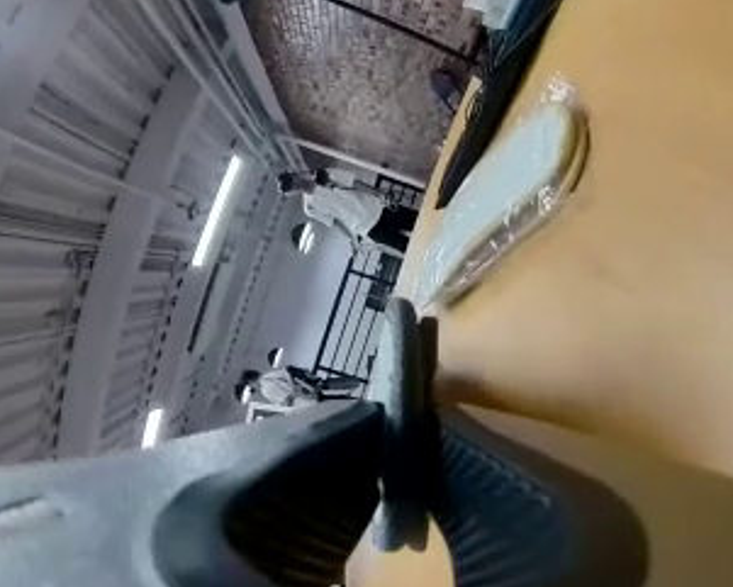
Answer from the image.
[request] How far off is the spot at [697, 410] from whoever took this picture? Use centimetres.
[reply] about 8 cm
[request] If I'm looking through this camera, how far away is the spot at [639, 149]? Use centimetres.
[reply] about 13 cm
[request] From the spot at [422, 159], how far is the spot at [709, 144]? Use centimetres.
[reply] about 445 cm
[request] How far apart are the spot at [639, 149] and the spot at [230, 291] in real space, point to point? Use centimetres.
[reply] about 535 cm
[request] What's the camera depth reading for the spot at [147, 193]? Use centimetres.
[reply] about 272 cm
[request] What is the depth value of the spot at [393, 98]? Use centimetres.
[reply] about 299 cm
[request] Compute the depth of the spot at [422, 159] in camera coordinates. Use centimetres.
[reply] about 422 cm
